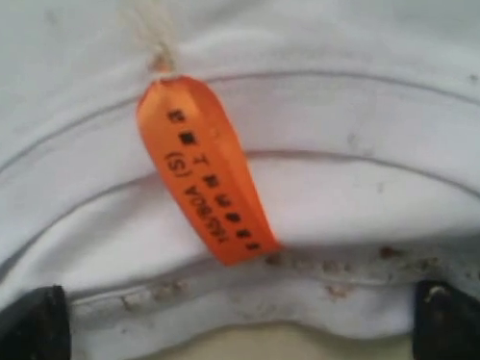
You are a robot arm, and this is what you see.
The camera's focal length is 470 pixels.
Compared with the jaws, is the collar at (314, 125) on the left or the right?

right

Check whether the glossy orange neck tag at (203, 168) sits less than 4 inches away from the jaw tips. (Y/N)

Y

